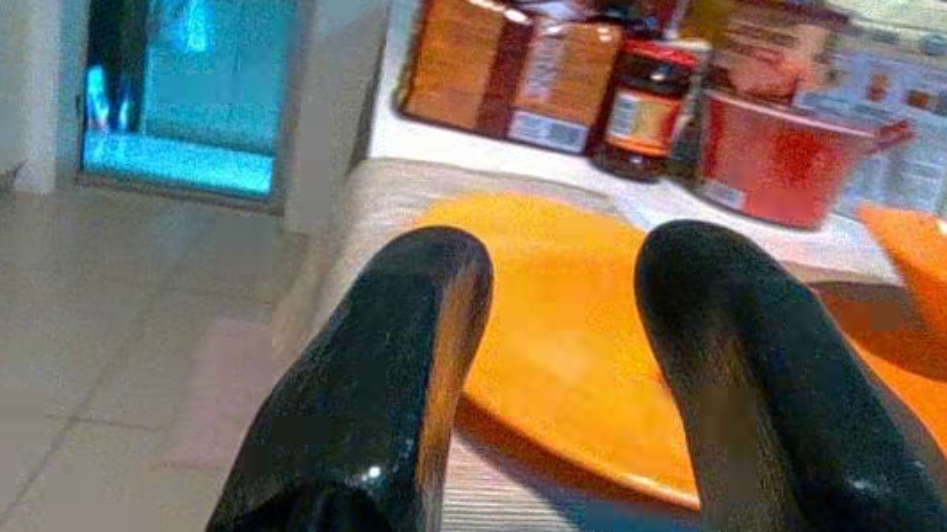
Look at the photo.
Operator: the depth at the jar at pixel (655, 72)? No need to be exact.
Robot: 56 cm
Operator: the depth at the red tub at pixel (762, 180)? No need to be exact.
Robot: 53 cm
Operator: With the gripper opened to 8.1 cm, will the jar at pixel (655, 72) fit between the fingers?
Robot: Yes
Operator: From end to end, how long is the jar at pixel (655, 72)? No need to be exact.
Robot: 11 cm
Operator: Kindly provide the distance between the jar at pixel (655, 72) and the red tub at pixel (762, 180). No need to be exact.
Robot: 12 cm
